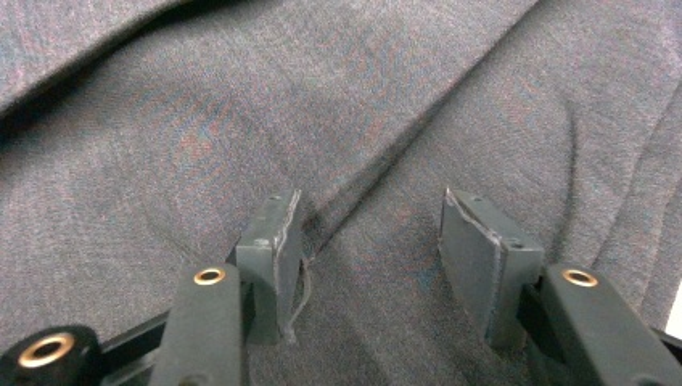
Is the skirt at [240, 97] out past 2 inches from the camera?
yep
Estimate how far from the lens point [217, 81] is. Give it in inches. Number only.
3.9
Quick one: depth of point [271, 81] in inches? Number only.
3.9
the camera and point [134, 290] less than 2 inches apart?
nope
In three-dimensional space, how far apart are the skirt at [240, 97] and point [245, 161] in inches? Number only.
0.7
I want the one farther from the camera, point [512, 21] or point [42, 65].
point [512, 21]
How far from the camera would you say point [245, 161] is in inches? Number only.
3.7
